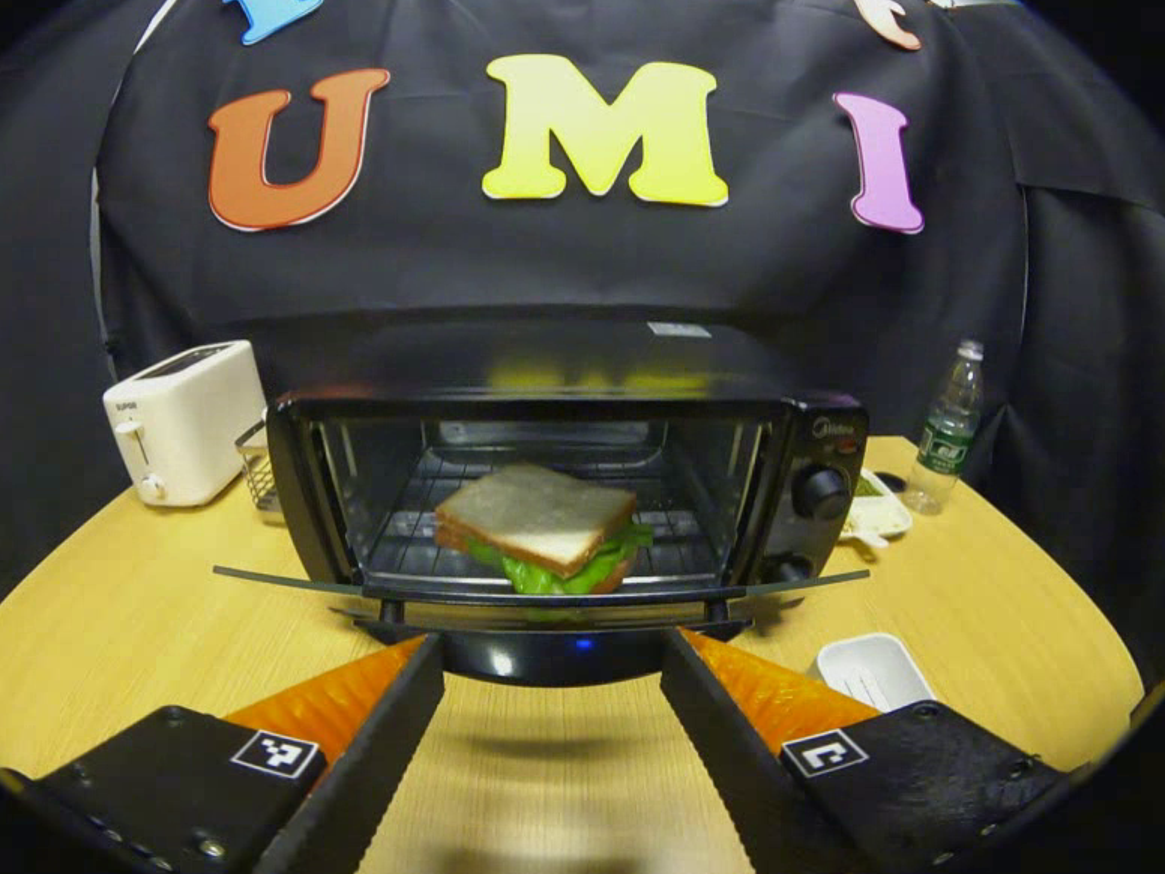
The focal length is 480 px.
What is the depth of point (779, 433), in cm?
22.8
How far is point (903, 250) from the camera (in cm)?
56.3
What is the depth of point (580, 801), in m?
0.181
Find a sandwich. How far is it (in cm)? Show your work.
Location: (541, 523)
Endpoints: (441, 505), (632, 558)
Span in pixels = √((632 − 441)² + (558 − 505)²) = 198 px
Physical span ≈ 12.6 cm
Distance = focal length × physical span ÷ span in pixels = 480 × 12.6 ÷ 198 = 30.5 cm
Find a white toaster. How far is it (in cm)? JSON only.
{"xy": [180, 410], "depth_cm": 37.1}
